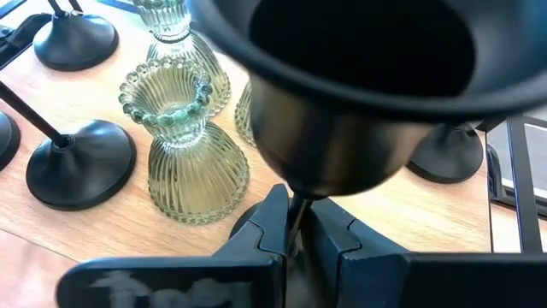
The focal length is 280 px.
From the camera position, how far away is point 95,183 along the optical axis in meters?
0.177

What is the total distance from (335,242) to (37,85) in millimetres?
273

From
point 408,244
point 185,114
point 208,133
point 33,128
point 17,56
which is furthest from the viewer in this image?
point 17,56

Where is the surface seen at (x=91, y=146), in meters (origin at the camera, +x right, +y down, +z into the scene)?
(-0.118, -0.003, 0.180)

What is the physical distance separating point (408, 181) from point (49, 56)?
30.6 cm

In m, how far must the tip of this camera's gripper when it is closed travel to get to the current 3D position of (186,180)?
0.079

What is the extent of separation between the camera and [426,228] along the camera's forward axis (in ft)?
0.603

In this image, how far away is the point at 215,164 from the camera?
0.539ft

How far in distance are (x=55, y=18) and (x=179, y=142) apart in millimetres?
196

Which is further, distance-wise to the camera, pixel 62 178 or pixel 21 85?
pixel 21 85

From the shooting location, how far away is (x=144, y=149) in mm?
202

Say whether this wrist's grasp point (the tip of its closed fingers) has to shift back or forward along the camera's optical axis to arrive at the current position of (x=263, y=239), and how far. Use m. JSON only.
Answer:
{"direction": "back", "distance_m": 0.045}

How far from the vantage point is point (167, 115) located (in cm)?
11.5

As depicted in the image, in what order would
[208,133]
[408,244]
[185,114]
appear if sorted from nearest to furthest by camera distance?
1. [185,114]
2. [208,133]
3. [408,244]

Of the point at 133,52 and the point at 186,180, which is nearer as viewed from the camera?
the point at 186,180

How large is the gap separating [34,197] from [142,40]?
6.17 inches

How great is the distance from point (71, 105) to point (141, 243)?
130 millimetres

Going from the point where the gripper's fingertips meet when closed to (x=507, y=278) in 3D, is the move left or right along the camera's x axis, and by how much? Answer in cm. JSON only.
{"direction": "right", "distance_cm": 1.9}

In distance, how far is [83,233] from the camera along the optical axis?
0.172m

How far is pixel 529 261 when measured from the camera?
3.5cm

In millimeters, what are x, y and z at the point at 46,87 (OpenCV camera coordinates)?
(-185, -52, 225)

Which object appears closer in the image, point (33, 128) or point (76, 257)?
point (76, 257)

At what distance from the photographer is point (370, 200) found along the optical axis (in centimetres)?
19.2

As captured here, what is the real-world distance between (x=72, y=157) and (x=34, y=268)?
0.068 metres

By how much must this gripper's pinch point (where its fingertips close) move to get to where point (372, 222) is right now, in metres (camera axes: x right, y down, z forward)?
(0.056, 0.028, 0.075)

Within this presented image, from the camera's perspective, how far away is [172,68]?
0.402 ft

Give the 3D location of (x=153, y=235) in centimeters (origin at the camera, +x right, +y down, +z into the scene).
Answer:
(-7.4, 5.3, 17.3)
